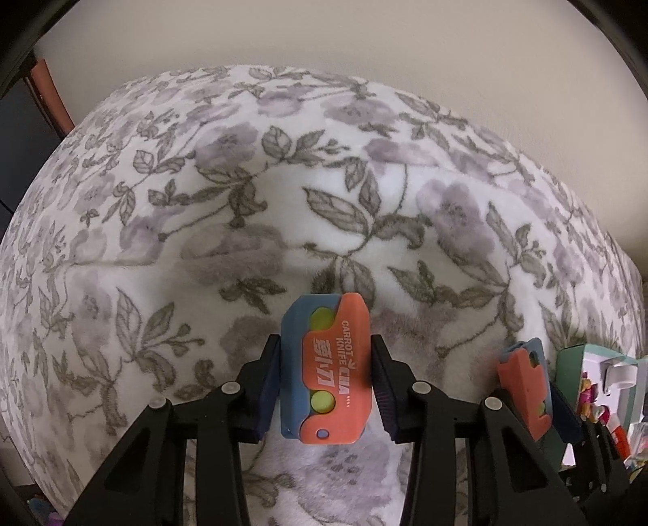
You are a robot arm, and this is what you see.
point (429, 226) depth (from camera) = 16.5cm
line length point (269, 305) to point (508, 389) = 15.6cm
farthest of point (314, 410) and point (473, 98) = Point (473, 98)
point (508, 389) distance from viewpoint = 10.7cm
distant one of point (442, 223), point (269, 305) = Point (442, 223)
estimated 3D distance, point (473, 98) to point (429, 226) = 22.8cm
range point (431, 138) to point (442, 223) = 10.8cm
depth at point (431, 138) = 20.5cm
